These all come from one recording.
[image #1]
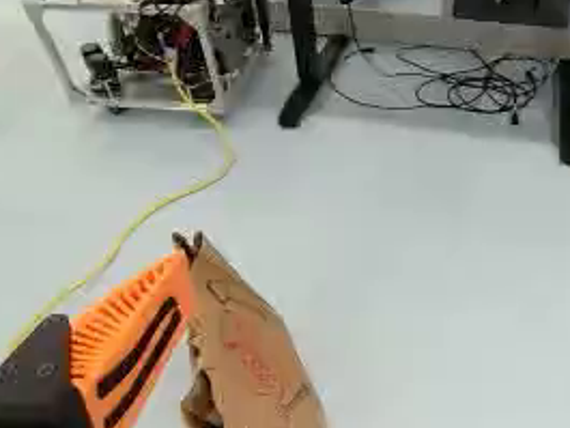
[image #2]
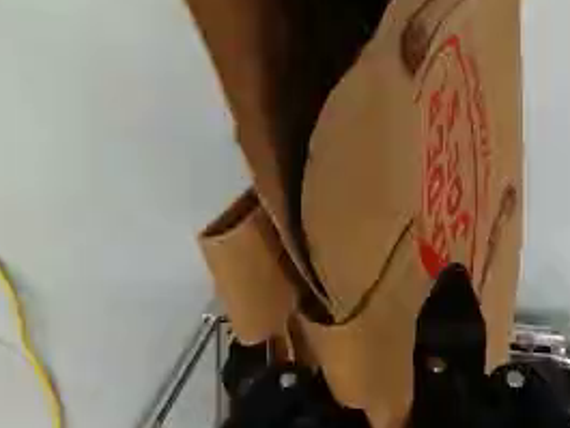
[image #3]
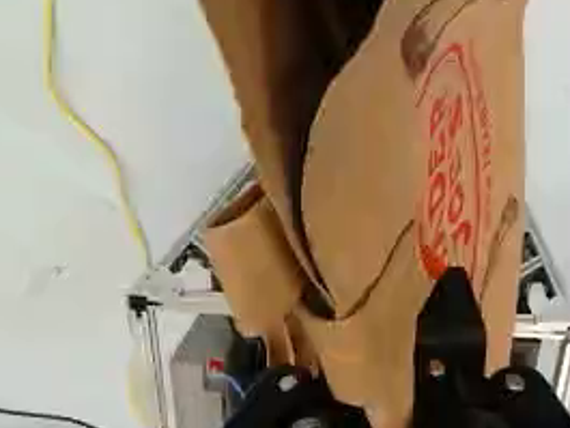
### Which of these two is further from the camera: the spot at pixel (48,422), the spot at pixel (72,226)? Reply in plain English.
The farther one is the spot at pixel (48,422).

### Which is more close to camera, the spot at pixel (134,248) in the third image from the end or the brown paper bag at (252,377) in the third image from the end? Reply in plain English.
It's the brown paper bag at (252,377) in the third image from the end.

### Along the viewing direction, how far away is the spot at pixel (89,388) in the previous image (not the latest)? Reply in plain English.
3.1 feet from the camera.

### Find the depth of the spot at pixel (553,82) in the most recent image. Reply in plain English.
Roughly 3.1 feet from the viewpoint.

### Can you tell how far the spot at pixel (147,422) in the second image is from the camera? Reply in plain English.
Looks like 1.8 feet.

